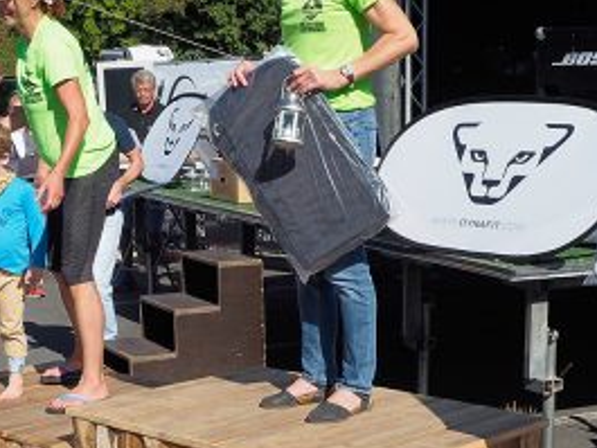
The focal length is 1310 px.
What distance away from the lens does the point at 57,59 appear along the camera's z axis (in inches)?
197

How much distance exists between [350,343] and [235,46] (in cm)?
4515

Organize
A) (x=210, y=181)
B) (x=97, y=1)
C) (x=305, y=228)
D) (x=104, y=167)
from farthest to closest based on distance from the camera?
(x=97, y=1) → (x=210, y=181) → (x=104, y=167) → (x=305, y=228)

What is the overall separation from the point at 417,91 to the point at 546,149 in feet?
22.2

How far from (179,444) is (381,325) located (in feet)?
19.3

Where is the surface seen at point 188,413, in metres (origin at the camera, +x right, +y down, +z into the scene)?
(-0.38, 0.64, 4.42)

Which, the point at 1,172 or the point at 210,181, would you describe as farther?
the point at 210,181

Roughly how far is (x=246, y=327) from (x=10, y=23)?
235cm

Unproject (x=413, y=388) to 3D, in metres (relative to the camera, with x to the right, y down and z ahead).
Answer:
(0.68, 0.97, 7.70)

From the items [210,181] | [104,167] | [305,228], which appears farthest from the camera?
[210,181]

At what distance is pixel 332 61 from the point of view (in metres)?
4.34

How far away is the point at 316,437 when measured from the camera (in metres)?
4.04

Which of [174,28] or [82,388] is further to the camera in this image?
[174,28]

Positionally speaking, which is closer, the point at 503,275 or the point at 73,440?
the point at 73,440

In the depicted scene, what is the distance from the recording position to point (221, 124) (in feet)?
15.1

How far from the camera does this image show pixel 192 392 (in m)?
4.78

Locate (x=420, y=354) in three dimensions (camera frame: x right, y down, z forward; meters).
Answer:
(0.62, 0.66, 6.63)

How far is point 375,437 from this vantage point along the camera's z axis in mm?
4039

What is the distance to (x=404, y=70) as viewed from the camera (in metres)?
12.0

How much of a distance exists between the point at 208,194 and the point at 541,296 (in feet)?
15.4

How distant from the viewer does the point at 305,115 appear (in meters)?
4.36

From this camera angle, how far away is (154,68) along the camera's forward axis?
1512 centimetres

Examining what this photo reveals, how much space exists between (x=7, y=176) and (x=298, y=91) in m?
1.81
